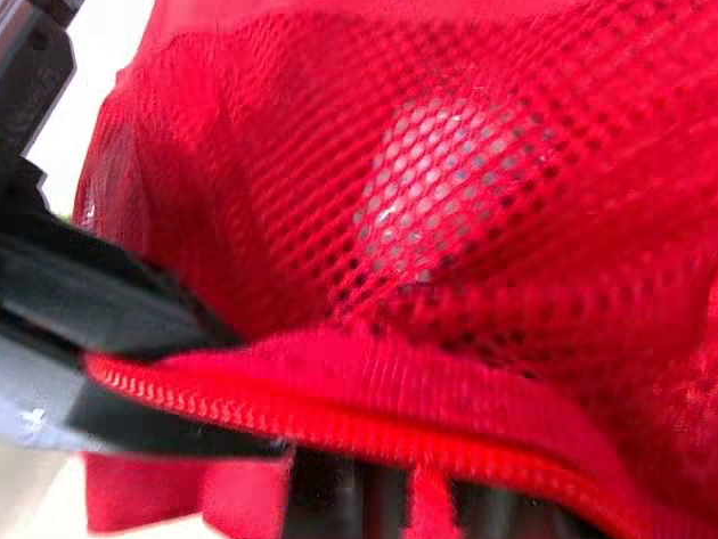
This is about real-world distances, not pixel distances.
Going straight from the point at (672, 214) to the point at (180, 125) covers 13.3 cm.
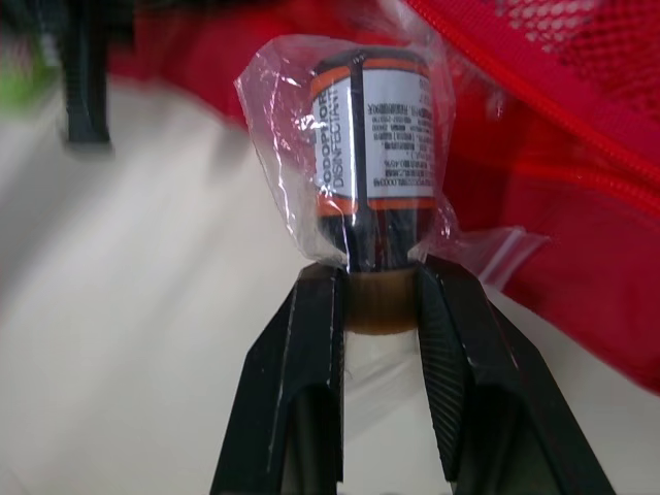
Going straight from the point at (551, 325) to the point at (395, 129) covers 6.7 cm.
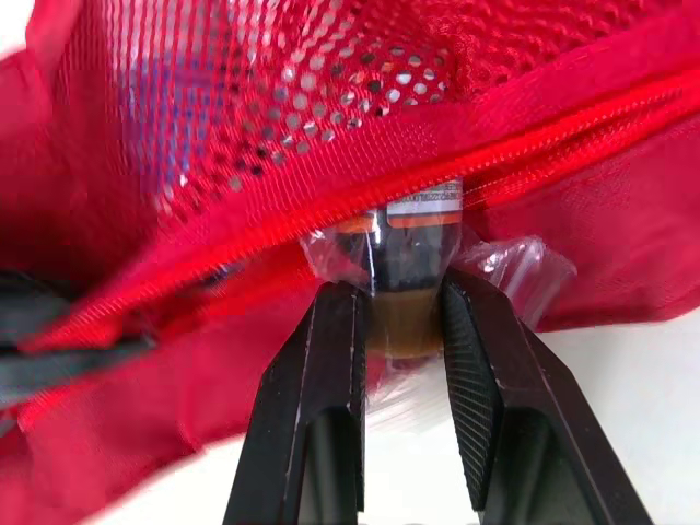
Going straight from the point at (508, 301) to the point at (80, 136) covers 13.5 cm.
